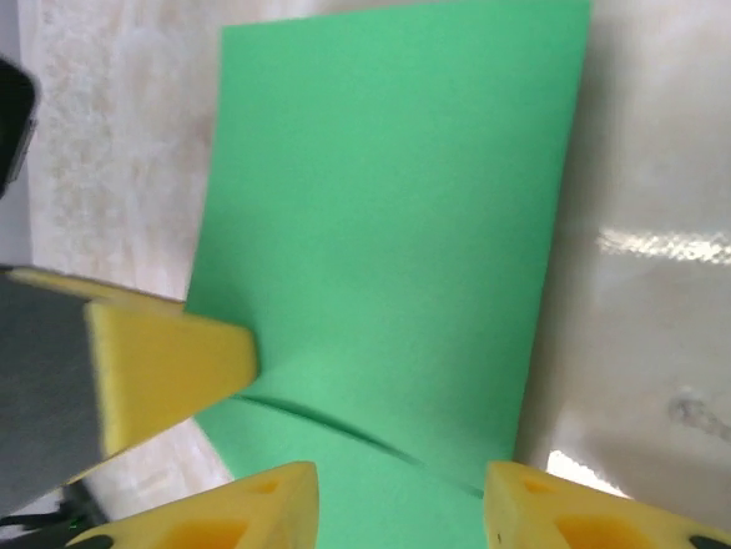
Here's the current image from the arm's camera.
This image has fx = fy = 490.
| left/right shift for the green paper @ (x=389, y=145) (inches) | 0.1 to the left |
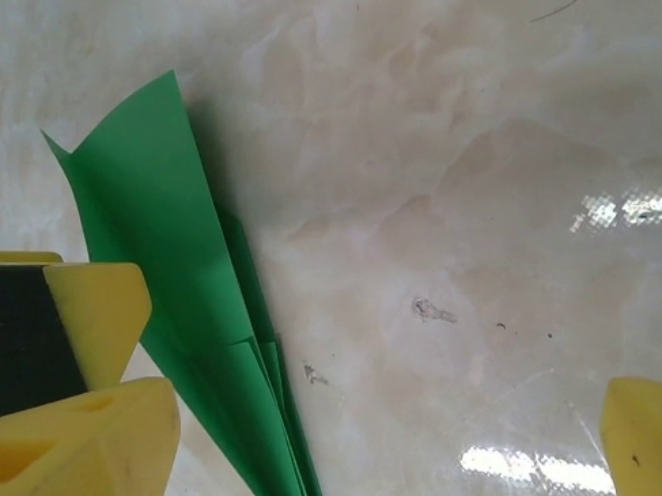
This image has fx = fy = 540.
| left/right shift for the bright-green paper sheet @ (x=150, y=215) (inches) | 3.4 to the left |
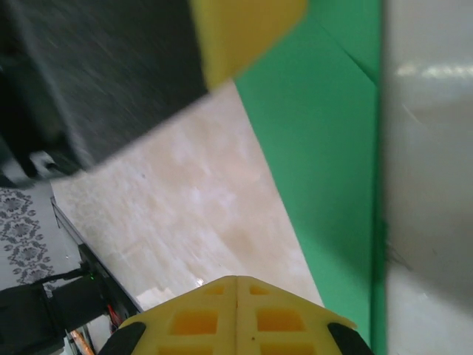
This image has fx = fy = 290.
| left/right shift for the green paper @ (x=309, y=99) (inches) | 0.9 to the right |
